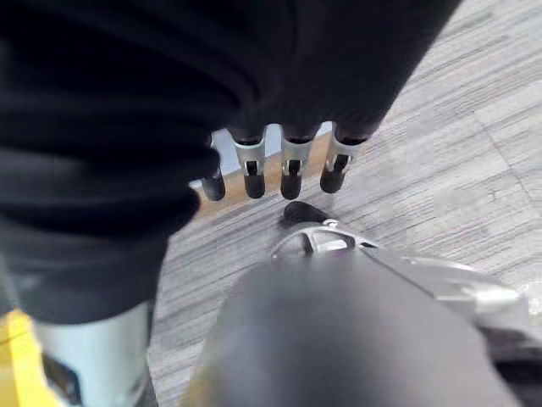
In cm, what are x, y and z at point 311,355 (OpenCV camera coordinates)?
(2.0, 5.1, 9.9)

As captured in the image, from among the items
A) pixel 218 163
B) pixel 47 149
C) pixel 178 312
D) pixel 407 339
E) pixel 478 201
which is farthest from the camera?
pixel 178 312

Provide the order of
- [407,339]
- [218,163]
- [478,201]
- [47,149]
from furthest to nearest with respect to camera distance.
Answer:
[478,201] > [407,339] > [218,163] > [47,149]

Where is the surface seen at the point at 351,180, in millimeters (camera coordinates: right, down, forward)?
(195, -78, 559)

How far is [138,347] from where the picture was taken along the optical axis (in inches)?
3.01

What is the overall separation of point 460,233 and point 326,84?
1.853 ft

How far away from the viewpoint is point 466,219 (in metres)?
0.500

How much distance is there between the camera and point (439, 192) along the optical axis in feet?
1.686

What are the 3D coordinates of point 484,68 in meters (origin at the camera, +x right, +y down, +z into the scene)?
(0.427, -0.281, 0.498)

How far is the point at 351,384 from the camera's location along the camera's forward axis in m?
0.086

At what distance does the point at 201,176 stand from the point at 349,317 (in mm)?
94

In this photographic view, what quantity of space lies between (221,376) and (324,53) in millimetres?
106

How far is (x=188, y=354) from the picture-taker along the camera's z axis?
2.110 ft

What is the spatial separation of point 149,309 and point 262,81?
0.220 feet

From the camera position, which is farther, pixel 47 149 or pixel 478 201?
pixel 478 201

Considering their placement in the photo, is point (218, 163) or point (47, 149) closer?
point (47, 149)

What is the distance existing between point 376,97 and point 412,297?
107 millimetres

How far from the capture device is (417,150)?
1.729 feet

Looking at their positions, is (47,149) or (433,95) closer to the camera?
(47,149)

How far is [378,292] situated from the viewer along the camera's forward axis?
14.1cm

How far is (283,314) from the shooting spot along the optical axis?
0.408 feet

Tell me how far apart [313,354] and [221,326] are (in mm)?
51

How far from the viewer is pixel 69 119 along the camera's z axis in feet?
0.137
